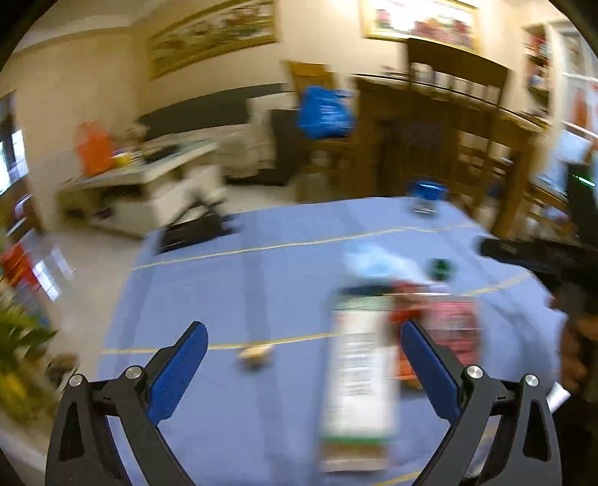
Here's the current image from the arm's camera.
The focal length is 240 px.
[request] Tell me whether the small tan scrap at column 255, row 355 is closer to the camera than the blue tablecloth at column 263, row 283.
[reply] yes
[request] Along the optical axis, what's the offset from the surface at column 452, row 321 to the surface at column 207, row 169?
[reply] roughly 121.6 centimetres
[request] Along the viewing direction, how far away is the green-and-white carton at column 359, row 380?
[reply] roughly 15.7 centimetres
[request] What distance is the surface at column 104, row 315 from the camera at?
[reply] roughly 78.1 centimetres
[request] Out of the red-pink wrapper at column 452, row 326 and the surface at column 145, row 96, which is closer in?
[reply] the red-pink wrapper at column 452, row 326
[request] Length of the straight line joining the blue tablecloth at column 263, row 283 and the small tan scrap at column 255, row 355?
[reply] roughly 10.3 centimetres
